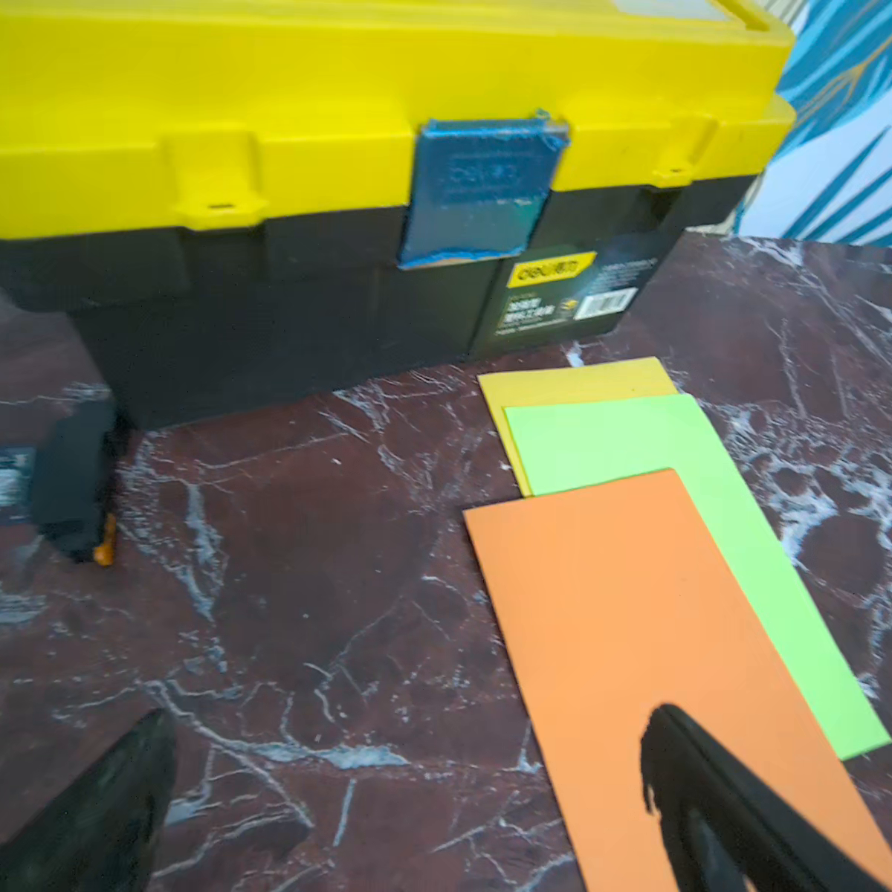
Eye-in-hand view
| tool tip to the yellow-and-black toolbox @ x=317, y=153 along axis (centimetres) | 12.5 |
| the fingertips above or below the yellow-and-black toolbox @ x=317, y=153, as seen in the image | below |
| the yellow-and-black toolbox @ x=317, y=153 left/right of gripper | left |
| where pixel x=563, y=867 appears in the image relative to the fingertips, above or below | below |
